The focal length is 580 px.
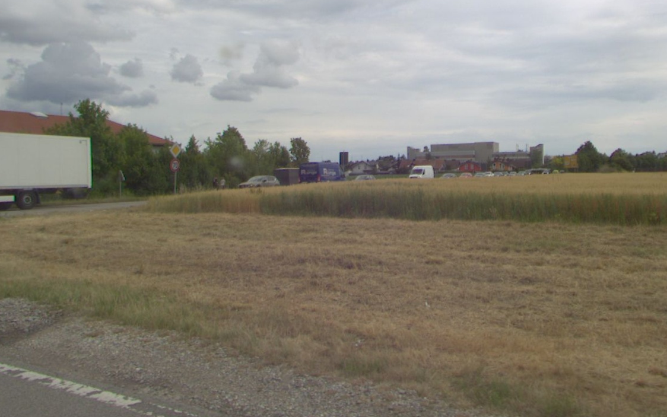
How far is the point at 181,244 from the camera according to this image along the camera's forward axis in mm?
13663

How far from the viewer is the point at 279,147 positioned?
75.1 m

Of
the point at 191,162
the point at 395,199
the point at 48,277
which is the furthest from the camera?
the point at 191,162

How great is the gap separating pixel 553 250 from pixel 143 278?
8.10 metres

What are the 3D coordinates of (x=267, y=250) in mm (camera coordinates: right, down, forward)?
(-1370, 828, 12362)

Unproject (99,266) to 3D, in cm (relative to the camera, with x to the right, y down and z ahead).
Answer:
(-422, 99, 1099)

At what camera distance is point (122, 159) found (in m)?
52.5

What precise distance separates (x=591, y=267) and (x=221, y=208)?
54.0 feet

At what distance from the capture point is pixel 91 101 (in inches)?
1984

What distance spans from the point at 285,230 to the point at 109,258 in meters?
5.65

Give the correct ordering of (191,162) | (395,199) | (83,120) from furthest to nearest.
(191,162) → (83,120) → (395,199)

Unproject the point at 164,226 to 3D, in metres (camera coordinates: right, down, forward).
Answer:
(-5.02, 0.50, 17.88)

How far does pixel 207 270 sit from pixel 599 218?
41.6 feet

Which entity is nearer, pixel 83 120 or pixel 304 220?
pixel 304 220

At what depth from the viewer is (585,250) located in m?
12.0

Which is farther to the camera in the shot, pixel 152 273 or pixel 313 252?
pixel 313 252

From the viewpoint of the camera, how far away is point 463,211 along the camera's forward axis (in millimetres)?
19544

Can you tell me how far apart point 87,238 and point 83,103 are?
39592 millimetres

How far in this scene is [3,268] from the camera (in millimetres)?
10353

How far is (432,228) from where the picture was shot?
1602 centimetres

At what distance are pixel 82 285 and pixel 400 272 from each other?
4815 mm

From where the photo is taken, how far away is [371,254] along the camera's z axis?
11.9 m
